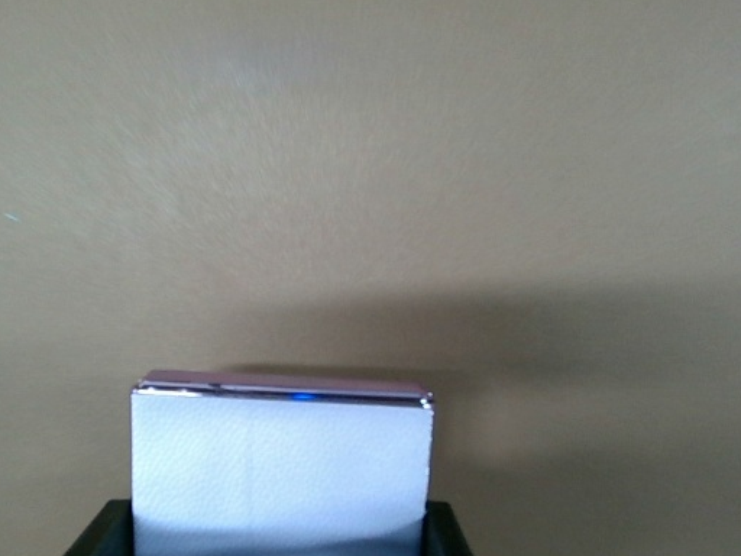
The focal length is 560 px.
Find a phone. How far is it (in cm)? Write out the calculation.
Location: (280, 487)
Edges: (133, 517), (423, 517)
Size in the image = 423 − 133 = 290 px
Actual size ≈ 7.1 cm
Distance = focal length × actual size ÷ size in the image = 560 × 7.1 ÷ 290 = 13.7 cm
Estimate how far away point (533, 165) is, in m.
0.171
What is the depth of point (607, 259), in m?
0.173
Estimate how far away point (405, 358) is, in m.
0.181
